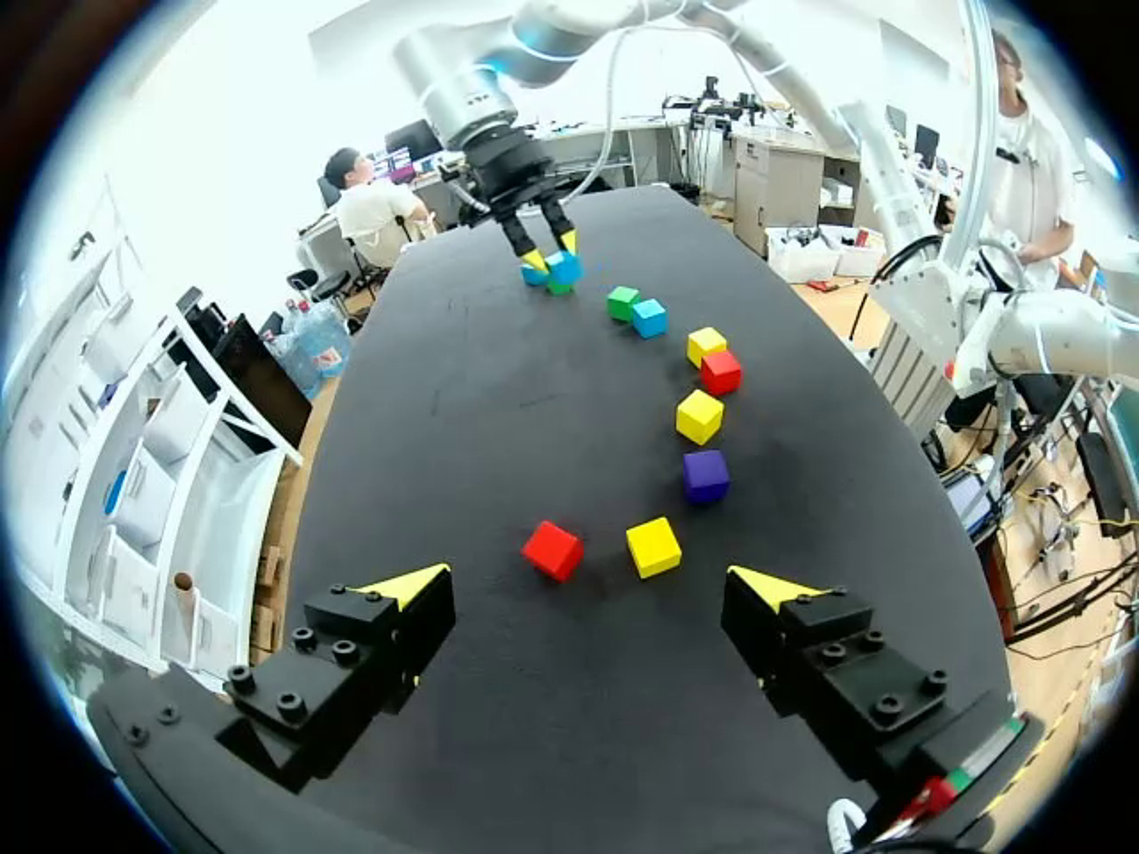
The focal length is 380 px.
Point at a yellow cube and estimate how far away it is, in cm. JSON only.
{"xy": [654, 547], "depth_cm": 24.6}
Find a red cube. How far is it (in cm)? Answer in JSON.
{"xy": [552, 550], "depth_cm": 25.5}
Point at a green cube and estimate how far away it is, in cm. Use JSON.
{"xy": [623, 298], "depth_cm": 42.6}
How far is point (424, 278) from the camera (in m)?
0.645
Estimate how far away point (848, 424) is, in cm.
30.8
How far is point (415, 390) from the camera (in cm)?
43.1
